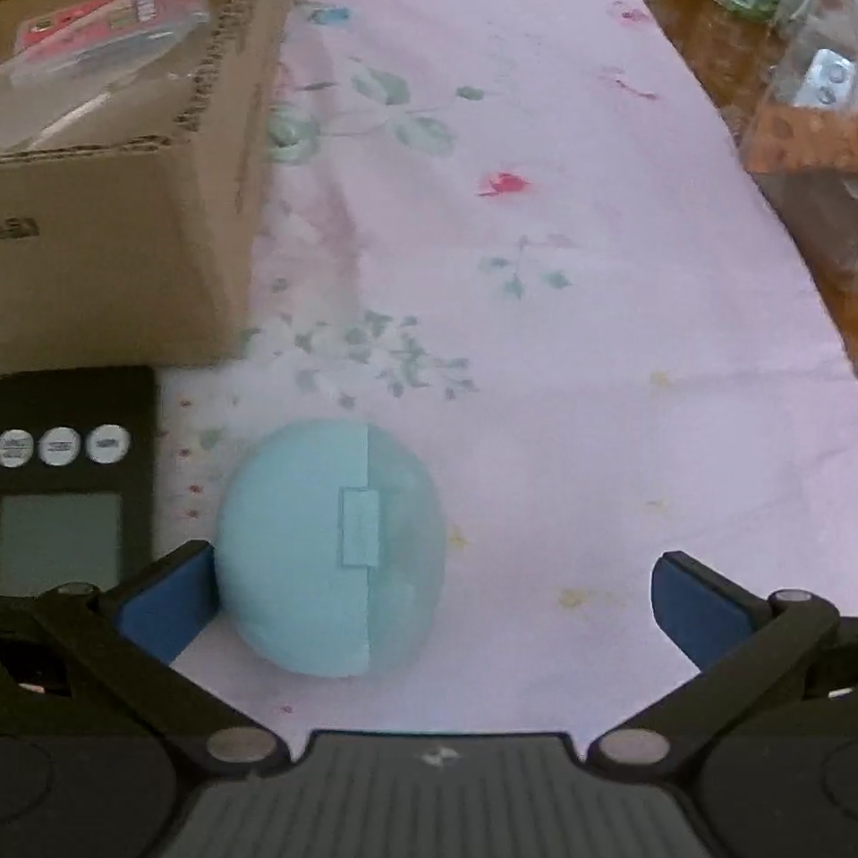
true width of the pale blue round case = 2 inches.
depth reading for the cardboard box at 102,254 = 5 inches.
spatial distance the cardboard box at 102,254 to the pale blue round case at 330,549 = 3 inches.
